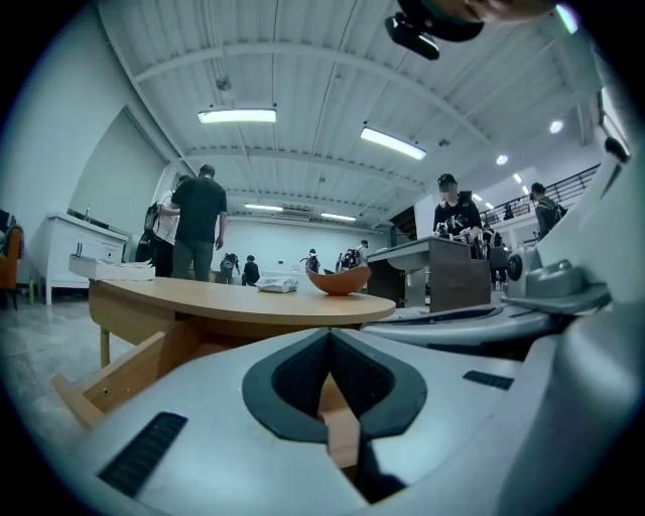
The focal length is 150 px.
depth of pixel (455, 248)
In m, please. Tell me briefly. Pixel (455, 248) appears at a camera distance of 0.8 m.
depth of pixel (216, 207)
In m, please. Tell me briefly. Pixel (216, 207) appears at a camera distance of 1.3 m.
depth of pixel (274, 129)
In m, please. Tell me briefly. Pixel (274, 129) appears at a camera distance of 2.1 m.
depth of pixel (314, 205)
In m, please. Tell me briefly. Pixel (314, 205) appears at a camera distance of 4.3 m.
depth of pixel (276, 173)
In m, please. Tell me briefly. Pixel (276, 173) appears at a camera distance of 3.3 m.
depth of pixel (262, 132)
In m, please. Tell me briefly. Pixel (262, 132) appears at a camera distance of 2.1 m.
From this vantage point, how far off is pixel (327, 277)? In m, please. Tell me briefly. Seen from the camera, pixel (327, 277) lies at a depth of 0.4 m.
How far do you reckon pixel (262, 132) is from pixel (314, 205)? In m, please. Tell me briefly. The segment joining pixel (262, 132) and pixel (314, 205) has a length of 2.4 m.
